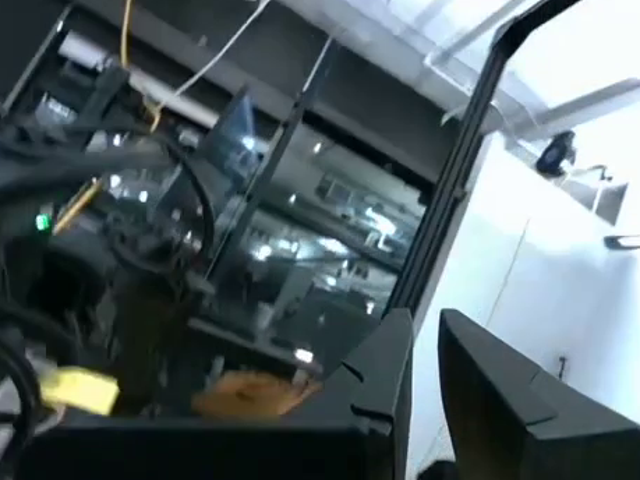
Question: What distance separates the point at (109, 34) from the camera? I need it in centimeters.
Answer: 299

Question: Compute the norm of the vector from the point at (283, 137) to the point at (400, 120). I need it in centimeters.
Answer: 90

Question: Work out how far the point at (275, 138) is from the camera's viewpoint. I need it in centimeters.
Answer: 314

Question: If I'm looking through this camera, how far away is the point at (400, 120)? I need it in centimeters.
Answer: 335

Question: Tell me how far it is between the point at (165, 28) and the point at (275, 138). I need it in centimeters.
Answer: 98

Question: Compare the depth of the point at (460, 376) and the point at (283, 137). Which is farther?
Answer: point at (283, 137)

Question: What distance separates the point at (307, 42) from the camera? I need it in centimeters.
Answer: 323

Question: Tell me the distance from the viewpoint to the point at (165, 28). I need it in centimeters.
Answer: 306

